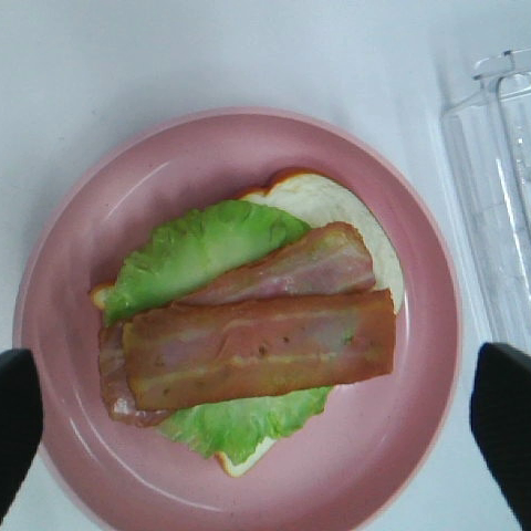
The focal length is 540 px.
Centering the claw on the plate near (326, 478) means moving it 37mm to the right and 138mm down.
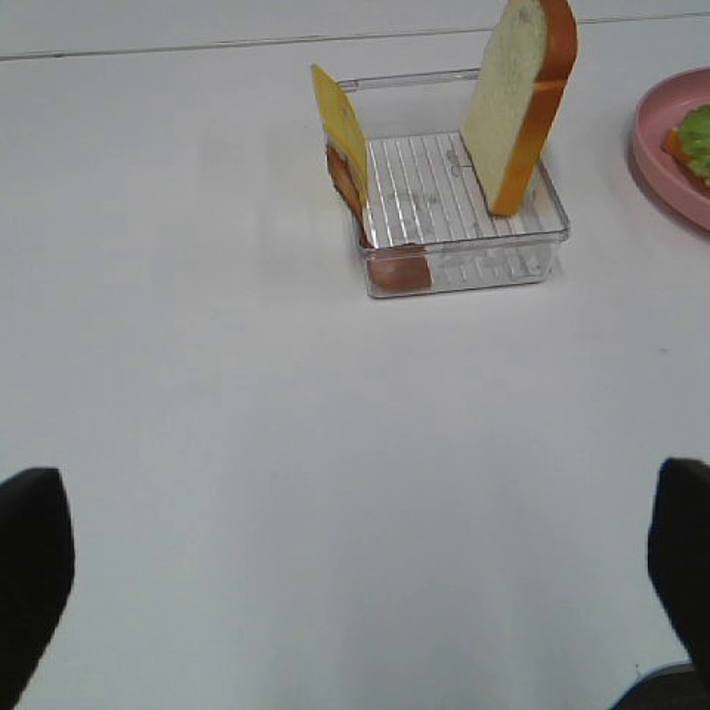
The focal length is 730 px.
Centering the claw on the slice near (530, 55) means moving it 113mm to the right and 66mm up.
